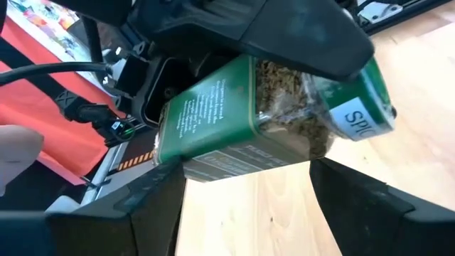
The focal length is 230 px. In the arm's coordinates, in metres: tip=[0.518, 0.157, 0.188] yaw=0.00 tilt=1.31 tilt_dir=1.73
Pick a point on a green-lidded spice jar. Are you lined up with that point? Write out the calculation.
Green-lidded spice jar: at (270, 116)
Where the gripper would land if lowered vertically: (249, 167)
Offset right in the picture: about 0.022 m
Offset up in the picture: about -0.013 m, after correcting for the viewing angle (in raw pixels, the point is above the landing spot)
Picture right, in the arm's axes = (cos(yaw), sin(yaw)) = (cos(0.00), sin(0.00)) = (1.000, 0.000)
Picture up, in the arm's axes = (-sin(yaw), cos(yaw)) = (0.000, 1.000)
Move = offset right * picture right + offset up * picture up = 0.022 * (1.000, 0.000) + (-0.013) * (0.000, 1.000) = (0.022, -0.013) m
New position = tip + move = (0.518, 0.157) + (0.022, -0.013) = (0.540, 0.144) m
Distance to move = sqrt(0.022^2 + (-0.013)^2) = 0.026 m
Lined up (within 0.02 m)? 0.026 >= 0.02, so no
